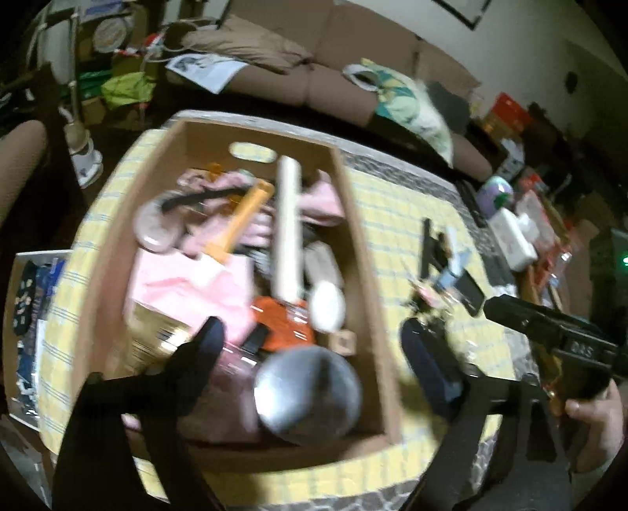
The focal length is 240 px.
Say how much deeper the spot at pixel <443, 79> sits than the spot at pixel <287, 147>. Reply in plain English.
=> The gap is 0.795 m.
Which is nearer in depth, the spot at pixel <398, 310> or the spot at pixel <466, 182>? Reply in plain English.
=> The spot at pixel <398, 310> is closer to the camera.
How far away from the viewer does the spot at pixel <422, 421> sit? Reply in plain English.
=> Roughly 0.228 m from the viewpoint.
What is the depth value of the spot at pixel <344, 311>? Reply in plain English.
=> Close to 0.224 m.
The spot at pixel <394, 311>: less than 0.7 m from camera?
=> Yes
Determine the distance from the spot at pixel <344, 311> to the spot at pixel <443, 79>. Reply in plain English.
=> approx 1.707 m
What distance separates the spot at pixel <422, 421> from the spot at pixel <466, 182>? Reply in plain English.
=> Approximately 0.729 m.
